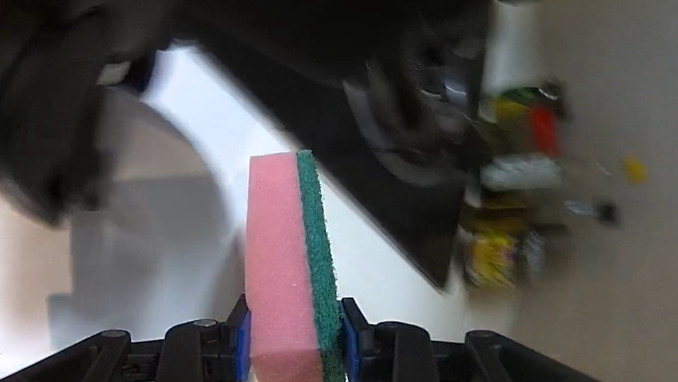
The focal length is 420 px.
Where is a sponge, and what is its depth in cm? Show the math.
Pixel: (291, 288)
Opposite edges: (246, 288), (334, 282)
Size in pixels = sqrt((334 - 246)^2 + (288 - 282)^2) = 88 px
True size ≈ 2.7 cm
Depth = focal length * true size / size in pixels = 420 * 2.7 / 88 = 12.9 cm
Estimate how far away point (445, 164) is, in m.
0.48
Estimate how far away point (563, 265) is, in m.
0.46
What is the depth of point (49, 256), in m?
0.22
